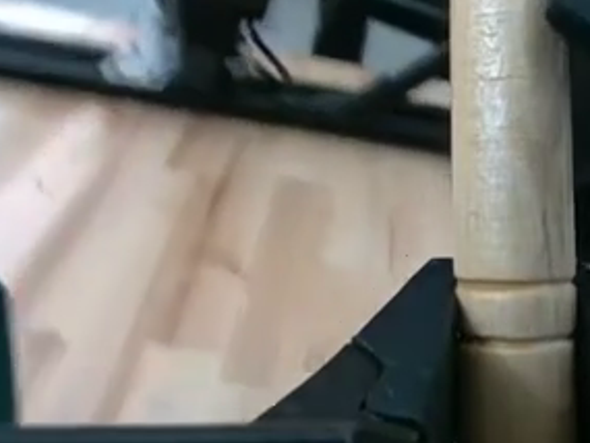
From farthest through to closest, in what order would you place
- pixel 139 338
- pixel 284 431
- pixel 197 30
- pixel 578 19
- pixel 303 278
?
pixel 197 30, pixel 303 278, pixel 139 338, pixel 578 19, pixel 284 431

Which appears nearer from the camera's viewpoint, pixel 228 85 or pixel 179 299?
pixel 179 299

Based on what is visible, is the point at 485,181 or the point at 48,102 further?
the point at 48,102

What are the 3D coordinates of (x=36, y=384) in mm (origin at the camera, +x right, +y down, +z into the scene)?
(-125, 80, 378)

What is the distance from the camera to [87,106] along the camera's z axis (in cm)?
61.9

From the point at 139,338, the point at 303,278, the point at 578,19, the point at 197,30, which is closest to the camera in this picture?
the point at 578,19

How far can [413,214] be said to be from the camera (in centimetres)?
54.1

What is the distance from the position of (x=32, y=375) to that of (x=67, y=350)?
0.85 inches

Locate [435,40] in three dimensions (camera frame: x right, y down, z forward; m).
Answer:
(0.181, -0.235, 0.844)

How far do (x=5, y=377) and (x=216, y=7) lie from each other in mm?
420

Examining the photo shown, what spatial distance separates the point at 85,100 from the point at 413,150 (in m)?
0.29

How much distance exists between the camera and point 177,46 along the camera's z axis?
61.9 centimetres

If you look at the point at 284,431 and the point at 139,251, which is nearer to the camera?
the point at 284,431

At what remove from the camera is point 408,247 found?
0.50 meters

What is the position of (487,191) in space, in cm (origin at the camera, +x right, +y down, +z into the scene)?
(2.5, -0.4, 8.6)

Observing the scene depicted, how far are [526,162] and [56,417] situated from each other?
32.8cm

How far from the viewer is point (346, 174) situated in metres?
0.58

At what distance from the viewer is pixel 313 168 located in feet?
1.90

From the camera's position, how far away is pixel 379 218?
1.740 ft

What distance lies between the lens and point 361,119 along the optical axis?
2.062ft

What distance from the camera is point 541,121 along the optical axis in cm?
8.5

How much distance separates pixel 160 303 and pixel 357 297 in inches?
4.78
